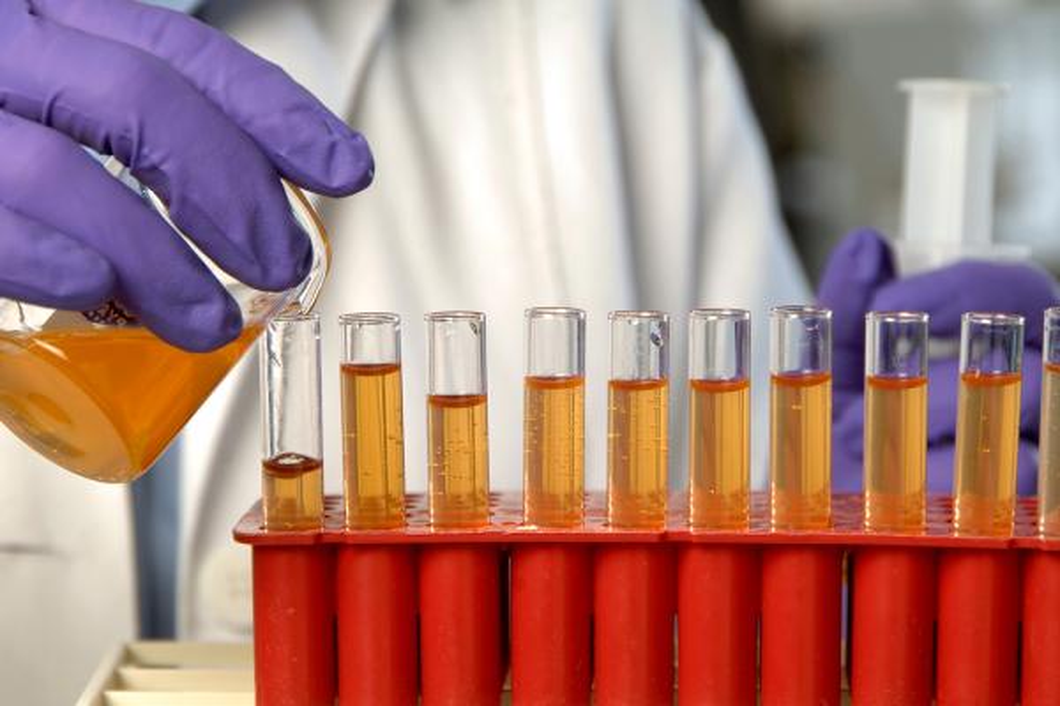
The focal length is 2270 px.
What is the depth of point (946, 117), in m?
0.745
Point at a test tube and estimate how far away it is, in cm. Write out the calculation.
Position in the image: (988, 424)
Edge pixels: (983, 533), (993, 315)
Size in the image = sqrt((993 - 983)**2 + (533 - 315)**2) = 218 px
True size ~ 5.2 cm
Depth = focal length * true size / size in the image = 2270 * 5.2 / 218 = 54.1 cm
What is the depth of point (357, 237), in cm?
71.2
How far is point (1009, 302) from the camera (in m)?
0.652
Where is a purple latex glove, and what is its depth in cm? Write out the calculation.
Position in the image: (946, 307)
Edge pixels: (868, 230), (1020, 491)
Size in the image = sqrt((1020 - 868)**2 + (491 - 230)**2) = 302 px
True size ~ 8.8 cm
Depth = focal length * true size / size in the image = 2270 * 8.8 / 302 = 66.1 cm
